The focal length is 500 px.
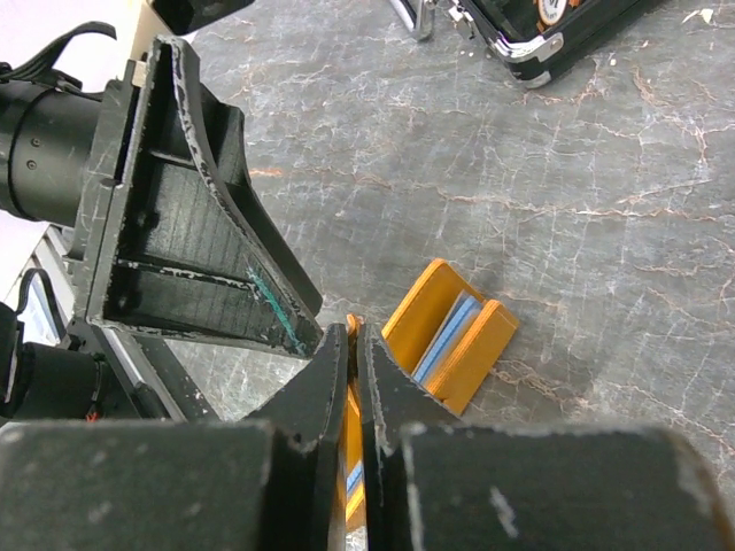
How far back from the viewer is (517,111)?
280 millimetres

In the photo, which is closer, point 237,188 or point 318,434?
point 318,434

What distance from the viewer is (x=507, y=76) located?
29.3cm

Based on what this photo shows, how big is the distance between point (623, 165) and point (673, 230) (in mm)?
41

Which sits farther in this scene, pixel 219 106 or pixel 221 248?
pixel 219 106

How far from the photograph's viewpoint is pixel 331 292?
0.314m

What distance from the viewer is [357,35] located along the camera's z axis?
391mm

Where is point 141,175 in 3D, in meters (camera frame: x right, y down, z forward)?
(-0.076, -0.034, 0.166)

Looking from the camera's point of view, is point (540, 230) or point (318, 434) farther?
point (540, 230)

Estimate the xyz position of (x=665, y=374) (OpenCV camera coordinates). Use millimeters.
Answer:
(119, 40, 198)

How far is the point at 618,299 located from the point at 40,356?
0.401 m

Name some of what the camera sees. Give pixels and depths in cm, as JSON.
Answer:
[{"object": "card holder", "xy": [453, 335], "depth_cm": 21.6}]

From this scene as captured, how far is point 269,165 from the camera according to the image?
40.0 centimetres

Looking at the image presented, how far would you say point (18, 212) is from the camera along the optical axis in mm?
201

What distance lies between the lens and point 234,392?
334mm

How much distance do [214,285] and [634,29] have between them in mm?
246

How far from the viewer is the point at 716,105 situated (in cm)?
22.2

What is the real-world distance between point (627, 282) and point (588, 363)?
0.039 meters
